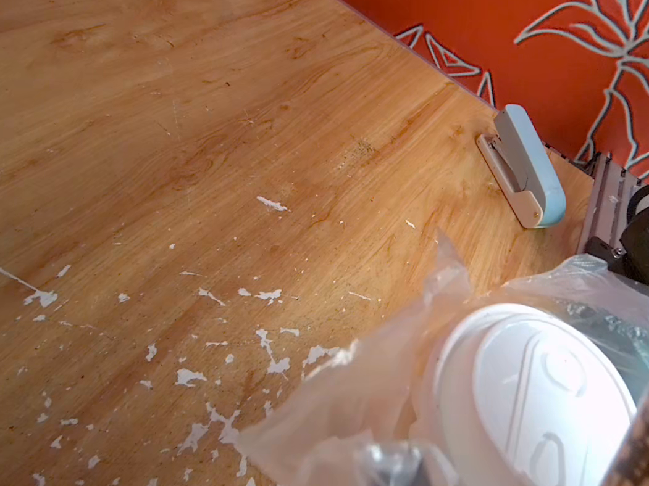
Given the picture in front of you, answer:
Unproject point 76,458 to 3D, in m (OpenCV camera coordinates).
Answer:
(-0.137, 0.115, 0.265)

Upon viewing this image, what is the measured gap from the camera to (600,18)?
0.523 metres

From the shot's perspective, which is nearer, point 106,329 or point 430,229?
point 106,329

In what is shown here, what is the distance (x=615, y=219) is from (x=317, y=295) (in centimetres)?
45.1

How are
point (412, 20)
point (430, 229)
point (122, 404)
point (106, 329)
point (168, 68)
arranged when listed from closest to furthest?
point (122, 404), point (106, 329), point (430, 229), point (168, 68), point (412, 20)

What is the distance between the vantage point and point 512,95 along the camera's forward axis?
0.656 m

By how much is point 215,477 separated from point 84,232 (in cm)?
19.4

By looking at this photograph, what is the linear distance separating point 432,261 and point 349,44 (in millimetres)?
345

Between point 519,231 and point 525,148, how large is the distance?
0.312 ft

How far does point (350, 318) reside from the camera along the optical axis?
35.1 cm

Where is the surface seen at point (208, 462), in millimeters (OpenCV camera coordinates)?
(-68, 127, 275)

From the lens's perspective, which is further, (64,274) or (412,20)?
(412,20)

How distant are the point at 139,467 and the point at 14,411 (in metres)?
0.076

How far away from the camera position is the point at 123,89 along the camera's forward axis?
43.7 cm

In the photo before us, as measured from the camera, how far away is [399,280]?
15.07 inches

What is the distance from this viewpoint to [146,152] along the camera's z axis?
0.401 meters

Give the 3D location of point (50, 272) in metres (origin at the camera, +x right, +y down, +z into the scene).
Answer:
(-0.183, 0.019, 0.323)

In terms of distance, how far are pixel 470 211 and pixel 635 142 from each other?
0.362 metres

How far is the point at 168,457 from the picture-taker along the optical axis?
0.273 m

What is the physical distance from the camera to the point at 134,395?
289mm

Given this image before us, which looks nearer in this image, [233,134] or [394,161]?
[233,134]

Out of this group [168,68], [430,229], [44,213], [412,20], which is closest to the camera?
[44,213]

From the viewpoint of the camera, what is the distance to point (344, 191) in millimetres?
430
